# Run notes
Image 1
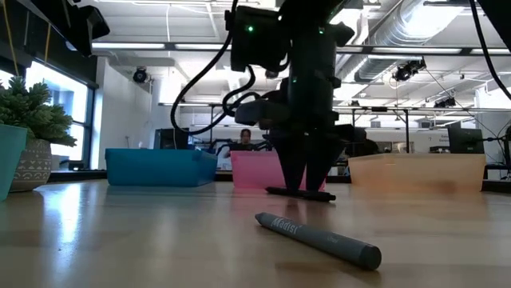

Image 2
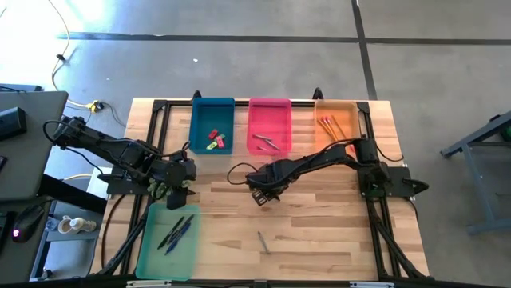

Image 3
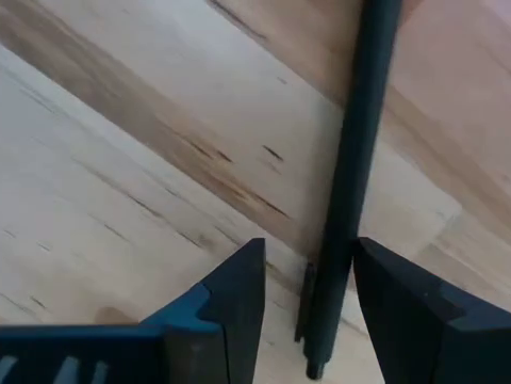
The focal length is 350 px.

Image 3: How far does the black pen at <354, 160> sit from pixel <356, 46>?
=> 3.2 cm.
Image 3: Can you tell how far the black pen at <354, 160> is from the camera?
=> 9.9 cm.
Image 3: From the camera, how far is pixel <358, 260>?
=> 9.9 cm.
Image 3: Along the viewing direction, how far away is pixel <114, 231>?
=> 12.0 cm.
